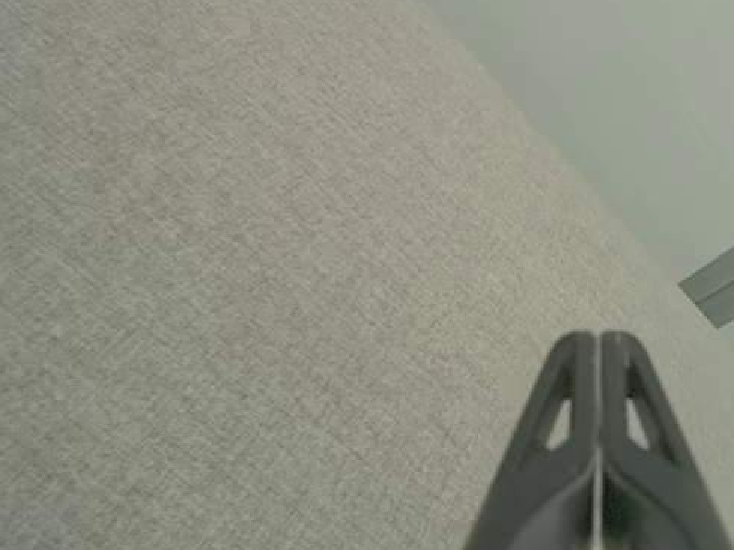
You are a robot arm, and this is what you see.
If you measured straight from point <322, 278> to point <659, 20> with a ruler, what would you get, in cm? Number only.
54.2
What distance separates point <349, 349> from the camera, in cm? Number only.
24.0
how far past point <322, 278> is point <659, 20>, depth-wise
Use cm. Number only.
40.0
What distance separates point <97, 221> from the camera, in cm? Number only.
21.8
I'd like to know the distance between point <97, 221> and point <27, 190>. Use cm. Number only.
1.7
